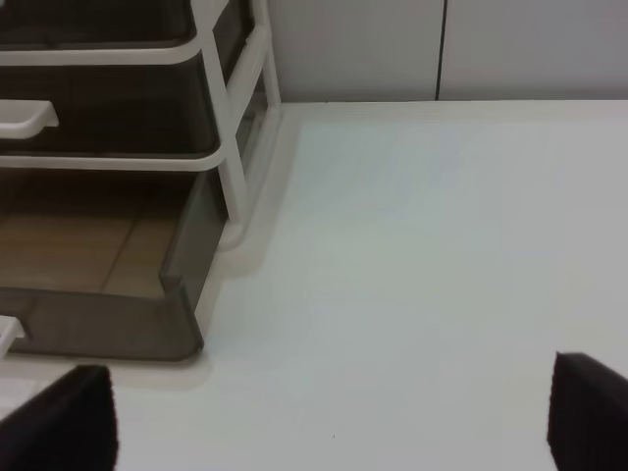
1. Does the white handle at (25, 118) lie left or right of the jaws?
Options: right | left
left
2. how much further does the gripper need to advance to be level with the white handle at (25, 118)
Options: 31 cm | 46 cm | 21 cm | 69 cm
31 cm
